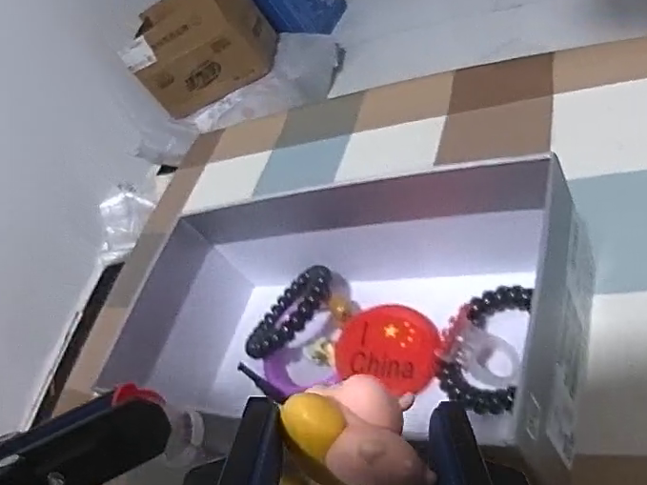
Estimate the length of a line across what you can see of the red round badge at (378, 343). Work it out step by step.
Actual span: about 3.9 cm
Edges: (341, 332), (434, 361)
Span in pixels = sqrt((434 - 341)^2 + (361 - 332)^2) = 97 px
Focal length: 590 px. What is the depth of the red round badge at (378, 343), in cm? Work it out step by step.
Distance from the camera = focal length * actual span / span in pixels = 590 * 3.9 / 97 = 23.7 cm
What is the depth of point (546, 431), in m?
0.150
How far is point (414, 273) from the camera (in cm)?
25.5
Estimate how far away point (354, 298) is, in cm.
26.9
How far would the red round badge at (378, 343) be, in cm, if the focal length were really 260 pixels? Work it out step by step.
Distance from the camera = focal length * actual span / span in pixels = 260 * 3.9 / 97 = 10.5 cm
